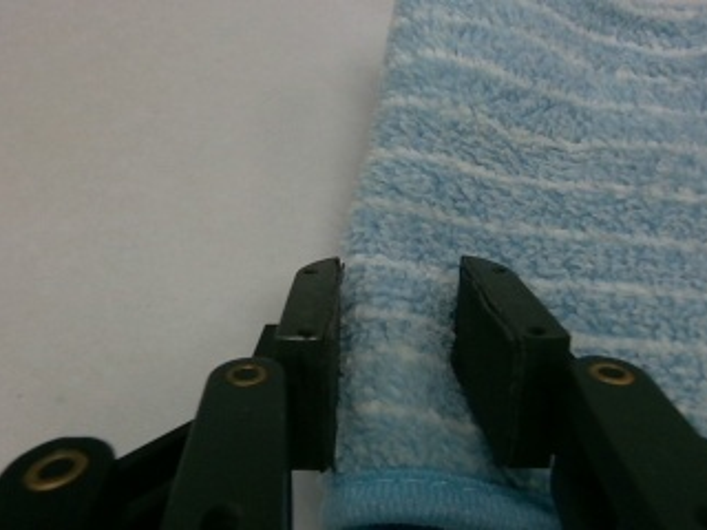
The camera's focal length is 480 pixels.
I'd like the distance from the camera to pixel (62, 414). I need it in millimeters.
105mm

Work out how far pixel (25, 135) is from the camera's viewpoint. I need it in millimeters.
140mm

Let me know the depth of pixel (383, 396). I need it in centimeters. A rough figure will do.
8cm

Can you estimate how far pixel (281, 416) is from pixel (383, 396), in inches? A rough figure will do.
1in

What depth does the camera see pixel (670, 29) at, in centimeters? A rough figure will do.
13cm

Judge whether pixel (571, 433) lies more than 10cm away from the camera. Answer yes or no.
no

